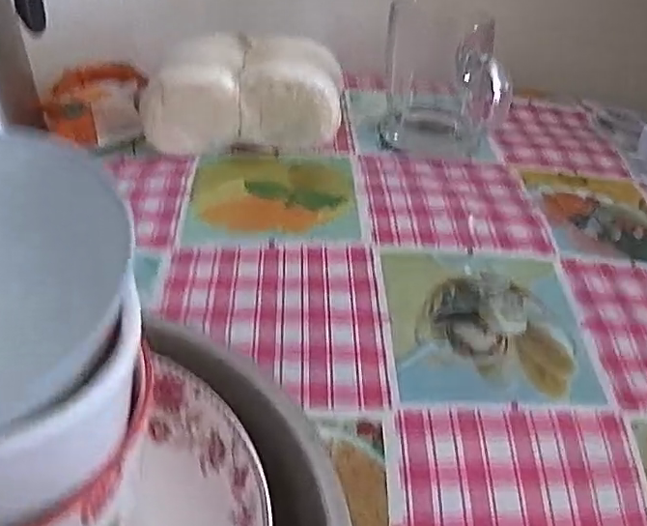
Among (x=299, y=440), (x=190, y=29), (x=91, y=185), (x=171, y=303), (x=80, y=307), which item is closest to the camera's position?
(x=80, y=307)

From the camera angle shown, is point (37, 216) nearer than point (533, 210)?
Yes

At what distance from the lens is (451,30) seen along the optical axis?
40.5 cm

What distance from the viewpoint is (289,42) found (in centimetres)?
46.2

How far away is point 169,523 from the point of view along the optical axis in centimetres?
19.0

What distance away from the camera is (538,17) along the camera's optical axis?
593mm

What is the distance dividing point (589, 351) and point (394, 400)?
0.400 ft

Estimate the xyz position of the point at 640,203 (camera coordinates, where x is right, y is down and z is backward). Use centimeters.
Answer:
(26.0, -6.5, -44.2)

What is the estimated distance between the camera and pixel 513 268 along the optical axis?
357mm

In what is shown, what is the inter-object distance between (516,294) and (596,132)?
0.961 feet

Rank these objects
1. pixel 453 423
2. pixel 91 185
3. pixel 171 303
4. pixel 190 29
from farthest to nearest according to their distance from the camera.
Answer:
1. pixel 190 29
2. pixel 171 303
3. pixel 453 423
4. pixel 91 185

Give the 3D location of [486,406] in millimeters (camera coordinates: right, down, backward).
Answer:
(79, 65, -273)

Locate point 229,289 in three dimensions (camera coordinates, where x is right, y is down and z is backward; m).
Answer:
(-0.053, 0.015, -0.331)

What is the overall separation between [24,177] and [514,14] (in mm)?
582

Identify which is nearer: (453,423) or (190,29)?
(453,423)

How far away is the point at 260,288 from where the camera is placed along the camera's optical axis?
0.332 m

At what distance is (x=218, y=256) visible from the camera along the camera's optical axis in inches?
13.96

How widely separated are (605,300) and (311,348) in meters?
0.189

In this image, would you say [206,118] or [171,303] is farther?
[206,118]

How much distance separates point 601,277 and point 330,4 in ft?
1.294

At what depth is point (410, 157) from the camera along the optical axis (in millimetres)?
461

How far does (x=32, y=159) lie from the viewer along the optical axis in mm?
164

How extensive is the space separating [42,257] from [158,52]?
1.704ft
